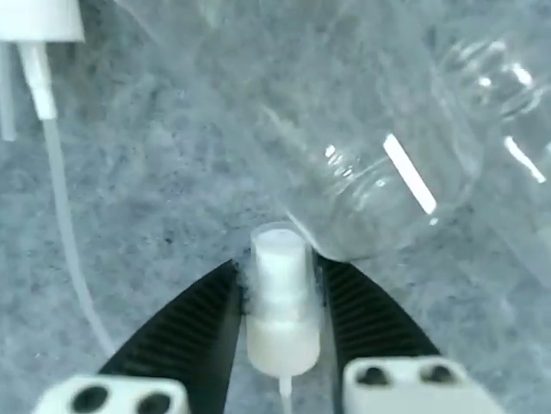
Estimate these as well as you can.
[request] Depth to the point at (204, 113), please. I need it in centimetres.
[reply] Approximately 10.2 centimetres.
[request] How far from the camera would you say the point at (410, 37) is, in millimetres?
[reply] 94 millimetres from the camera.
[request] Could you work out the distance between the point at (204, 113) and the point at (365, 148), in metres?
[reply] About 0.044 metres apart.
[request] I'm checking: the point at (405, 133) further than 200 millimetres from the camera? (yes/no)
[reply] no
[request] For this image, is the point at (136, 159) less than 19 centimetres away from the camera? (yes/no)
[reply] yes
